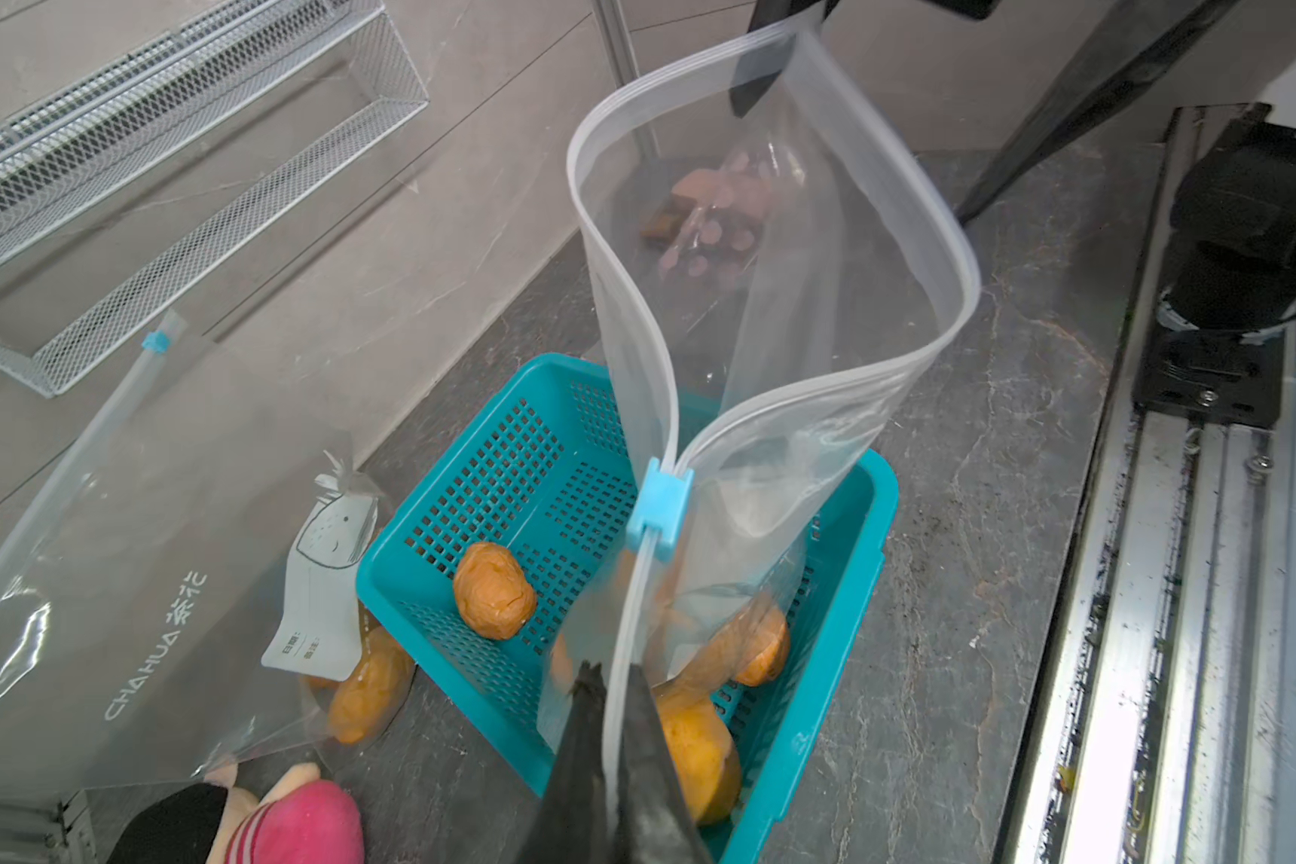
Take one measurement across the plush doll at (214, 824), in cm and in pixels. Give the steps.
Actual span ≈ 16.2 cm
Opposite edges: (129, 824), (359, 824)
Span in the image = 359 - 129 = 230 px
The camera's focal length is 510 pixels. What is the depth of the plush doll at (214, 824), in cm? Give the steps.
Depth = focal length * actual span / span in the image = 510 * 16.2 / 230 = 35.9 cm
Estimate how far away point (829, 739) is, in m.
0.326
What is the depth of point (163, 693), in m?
0.275
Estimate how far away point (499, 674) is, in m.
0.375
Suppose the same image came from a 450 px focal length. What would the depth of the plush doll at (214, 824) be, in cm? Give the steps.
Depth = focal length * actual span / span in the image = 450 * 16.2 / 230 = 31.7 cm
